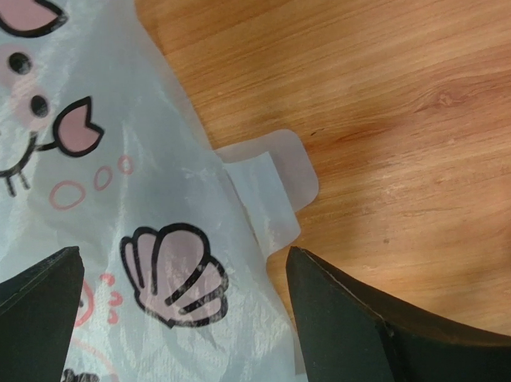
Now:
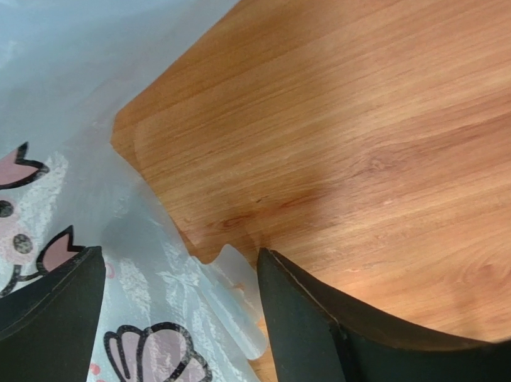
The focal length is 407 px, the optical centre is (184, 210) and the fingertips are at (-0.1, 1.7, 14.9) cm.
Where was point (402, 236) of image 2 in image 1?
[462, 181]
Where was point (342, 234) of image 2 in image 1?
[398, 175]
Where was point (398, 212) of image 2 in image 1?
[462, 154]
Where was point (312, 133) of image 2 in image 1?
[377, 61]
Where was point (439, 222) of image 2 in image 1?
[506, 168]
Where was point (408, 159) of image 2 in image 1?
[480, 94]
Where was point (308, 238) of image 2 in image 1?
[360, 178]
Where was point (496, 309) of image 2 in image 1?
out of view
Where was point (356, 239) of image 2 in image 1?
[411, 182]
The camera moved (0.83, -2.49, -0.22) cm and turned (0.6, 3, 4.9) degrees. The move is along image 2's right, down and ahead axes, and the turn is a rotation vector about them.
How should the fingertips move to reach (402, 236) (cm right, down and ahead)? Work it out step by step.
Same point in image 1: (462, 181)
Lens distortion: small
Without the rotation = (462, 181) rotated by (-0.6, -3, -4.9) degrees = (428, 164)
Disparity in y = 164 - 236 = -72 px
Pixels from centre = 164 - 210 = -46 px
Depth = (focal length × move down - pixels from centre × move ahead) / disparity = (407 × (-2.49) - (-46) × (-0.22)) / (-72) = (-1013.43 - 10.12) / (-72) = -1023.55 / (-72) = 14.2 cm
Right of the camera = (x - centre x) × depth / focal length = (402 - 184) × 14.2 / 407 = 7.6 cm
Down from the camera = (y - centre y) × depth / focal length = (236 - 210) × 14.2 / 407 = 0.9 cm
From the fingertips = (right, down, depth) - fingertips = (7.6, 0.9, 14.2) - (-0.1, 1.7, 14.9) = (7.7, -0.8, -0.7) cm
Between the fingers? no
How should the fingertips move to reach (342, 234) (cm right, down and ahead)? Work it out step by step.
Same point in image 1: (398, 175)
Lens distortion: small
Without the rotation = (398, 175) rotated by (-0.6, -3, -4.9) degrees = (368, 163)
Disparity in y = 163 - 234 = -71 px
Pixels from centre = 163 - 210 = -47 px
Depth = (focal length × move down - pixels from centre × move ahead) / disparity = (407 × (-2.49) - (-47) × (-0.22)) / (-71) = (-1013.43 - 10.34) / (-71) = -1023.77 / (-71) = 14.4 cm
Right of the camera = (x - centre x) × depth / focal length = (342 - 184) × 14.4 / 407 = 5.6 cm
Down from the camera = (y - centre y) × depth / focal length = (234 - 210) × 14.4 / 407 = 0.8 cm
From the fingertips = (right, down, depth) - fingertips = (5.6, 0.8, 14.4) - (-0.1, 1.7, 14.9) = (5.7, -0.9, -0.5) cm
Between the fingers? no
